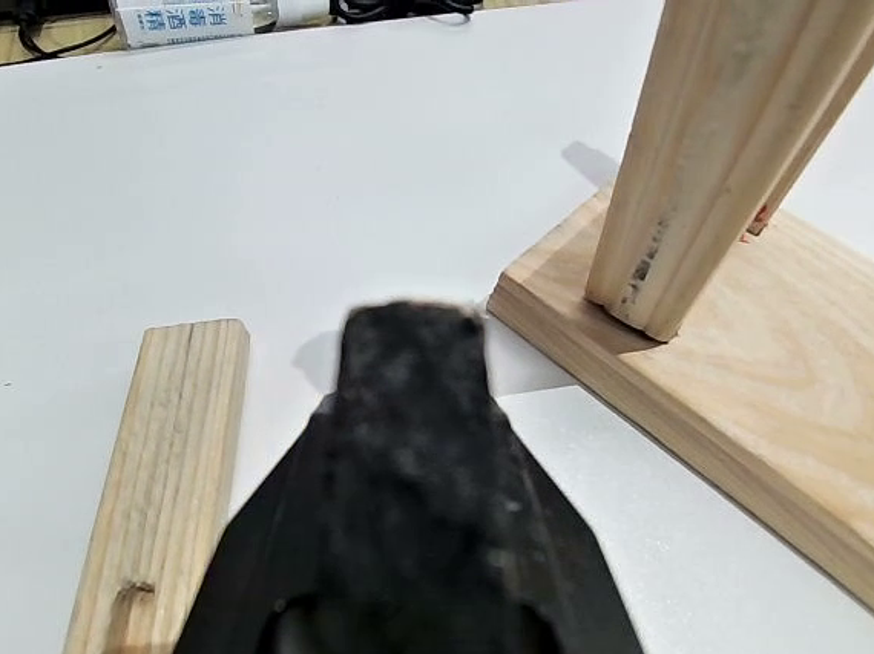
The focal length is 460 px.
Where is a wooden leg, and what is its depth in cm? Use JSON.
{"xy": [744, 80], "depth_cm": 9.5}
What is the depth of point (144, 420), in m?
0.16
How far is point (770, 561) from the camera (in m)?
0.17
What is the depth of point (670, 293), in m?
0.15
